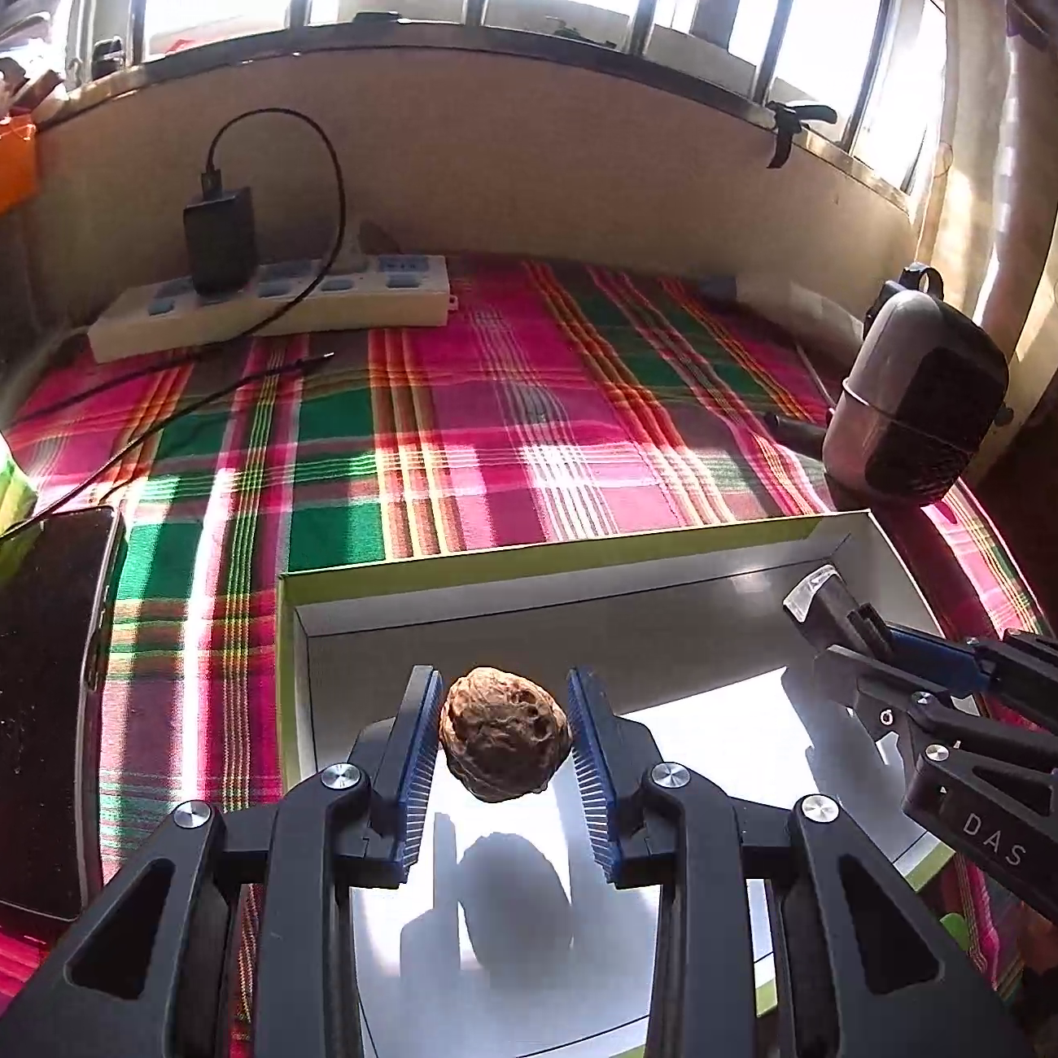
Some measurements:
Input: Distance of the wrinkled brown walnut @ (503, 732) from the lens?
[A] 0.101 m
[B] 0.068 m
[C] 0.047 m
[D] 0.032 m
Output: [A] 0.101 m
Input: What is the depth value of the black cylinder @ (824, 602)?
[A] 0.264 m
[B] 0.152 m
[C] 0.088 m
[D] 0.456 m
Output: [B] 0.152 m
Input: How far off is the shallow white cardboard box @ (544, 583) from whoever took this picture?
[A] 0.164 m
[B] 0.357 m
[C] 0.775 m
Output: [A] 0.164 m
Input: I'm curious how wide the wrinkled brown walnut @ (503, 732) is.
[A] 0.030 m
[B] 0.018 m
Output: [A] 0.030 m
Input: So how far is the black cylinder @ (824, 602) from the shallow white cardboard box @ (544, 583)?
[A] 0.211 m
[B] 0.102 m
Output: [B] 0.102 m
